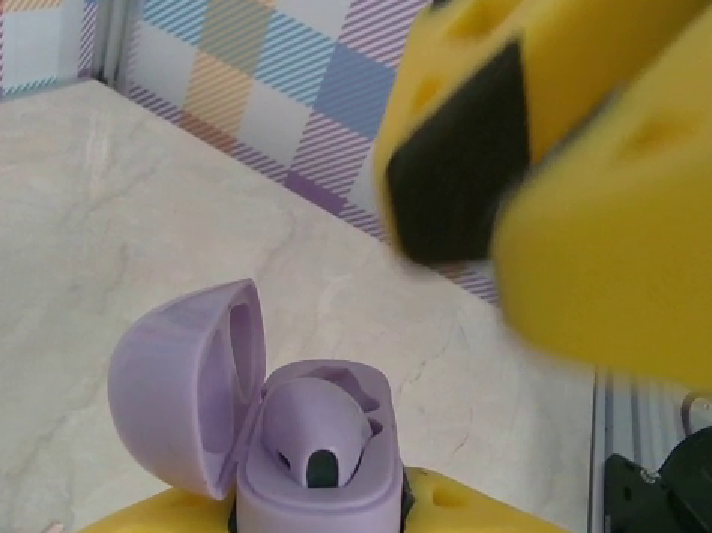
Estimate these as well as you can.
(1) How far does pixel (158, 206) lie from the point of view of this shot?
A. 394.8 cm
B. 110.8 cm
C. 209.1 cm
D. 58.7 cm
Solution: D
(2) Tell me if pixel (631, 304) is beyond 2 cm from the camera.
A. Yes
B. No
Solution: A
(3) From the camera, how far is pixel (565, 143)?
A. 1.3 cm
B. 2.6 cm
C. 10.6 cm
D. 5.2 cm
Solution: D
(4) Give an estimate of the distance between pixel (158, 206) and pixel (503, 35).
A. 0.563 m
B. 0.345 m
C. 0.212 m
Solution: A
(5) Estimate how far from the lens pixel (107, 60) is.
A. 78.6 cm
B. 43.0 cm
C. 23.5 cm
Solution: A
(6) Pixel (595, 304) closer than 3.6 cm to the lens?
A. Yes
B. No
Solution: B
